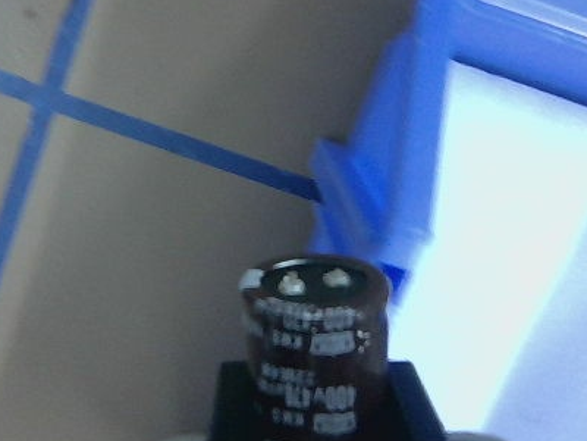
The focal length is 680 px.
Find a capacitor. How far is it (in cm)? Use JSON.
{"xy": [314, 306], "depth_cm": 13.5}
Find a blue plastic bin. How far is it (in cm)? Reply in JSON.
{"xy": [511, 8], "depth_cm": 24.9}
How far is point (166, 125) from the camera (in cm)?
30.9
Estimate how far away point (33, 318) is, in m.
0.329
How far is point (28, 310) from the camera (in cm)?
32.8
